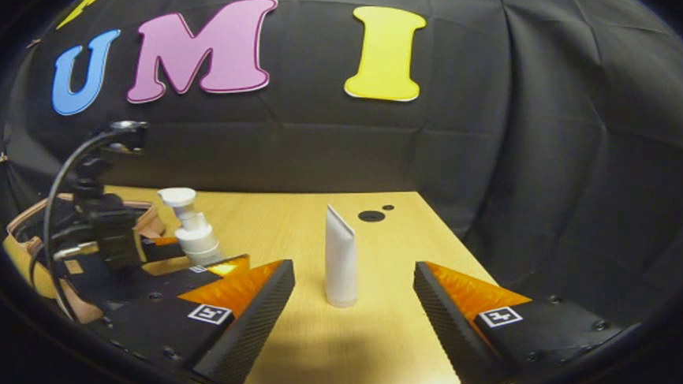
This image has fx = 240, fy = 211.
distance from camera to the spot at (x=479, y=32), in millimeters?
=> 368 millimeters
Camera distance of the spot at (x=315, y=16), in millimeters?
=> 343 millimeters
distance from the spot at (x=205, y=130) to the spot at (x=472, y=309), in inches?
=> 22.5 inches
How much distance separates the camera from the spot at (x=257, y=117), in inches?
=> 18.2 inches
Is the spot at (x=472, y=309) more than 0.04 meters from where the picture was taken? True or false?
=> true
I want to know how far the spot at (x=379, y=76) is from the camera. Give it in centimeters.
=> 43.5 centimeters
